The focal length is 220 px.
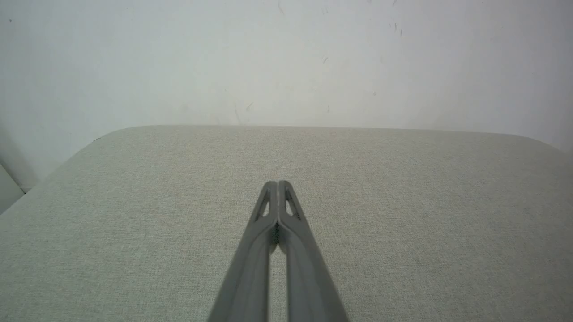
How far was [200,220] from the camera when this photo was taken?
25.9 centimetres

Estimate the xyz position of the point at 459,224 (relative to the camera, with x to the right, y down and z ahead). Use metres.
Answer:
(0.209, 0.082, 0.255)

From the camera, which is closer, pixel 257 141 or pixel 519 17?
pixel 257 141

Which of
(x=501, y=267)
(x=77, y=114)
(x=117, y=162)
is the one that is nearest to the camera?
(x=501, y=267)

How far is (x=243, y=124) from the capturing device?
2.232ft

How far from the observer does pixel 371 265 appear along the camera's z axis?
21.6 cm

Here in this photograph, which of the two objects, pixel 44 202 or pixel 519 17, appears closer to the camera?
pixel 44 202

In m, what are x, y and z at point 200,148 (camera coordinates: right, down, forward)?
(-0.150, -0.013, 0.394)

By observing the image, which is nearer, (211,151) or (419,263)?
(419,263)

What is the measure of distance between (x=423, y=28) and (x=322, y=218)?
574 millimetres

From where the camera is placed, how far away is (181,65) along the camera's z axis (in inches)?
22.71

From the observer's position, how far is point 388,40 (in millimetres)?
554

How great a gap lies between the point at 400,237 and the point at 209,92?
0.577 metres

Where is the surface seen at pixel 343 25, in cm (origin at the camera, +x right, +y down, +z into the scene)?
(14.4, -32.1, 53.3)

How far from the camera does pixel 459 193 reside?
0.977 ft

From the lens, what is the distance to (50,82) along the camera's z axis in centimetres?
58.4

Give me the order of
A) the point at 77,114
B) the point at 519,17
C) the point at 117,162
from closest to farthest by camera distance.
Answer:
the point at 117,162
the point at 519,17
the point at 77,114

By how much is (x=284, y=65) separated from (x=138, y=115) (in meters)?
0.459

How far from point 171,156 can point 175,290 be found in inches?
9.16

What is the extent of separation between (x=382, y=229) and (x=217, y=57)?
0.546 m

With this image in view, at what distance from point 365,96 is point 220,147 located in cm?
45.7

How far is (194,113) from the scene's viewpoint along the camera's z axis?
65.5 centimetres

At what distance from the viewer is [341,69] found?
59.4cm
